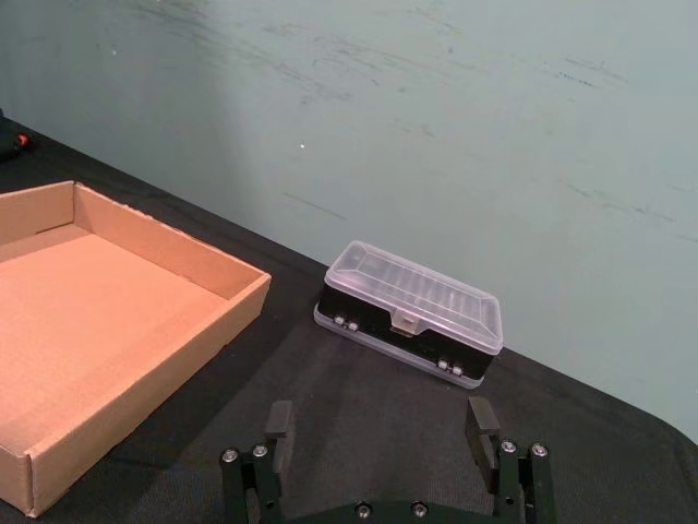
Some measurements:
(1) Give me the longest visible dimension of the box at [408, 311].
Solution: approx. 0.15 metres
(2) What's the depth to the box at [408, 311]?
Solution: approx. 0.35 metres
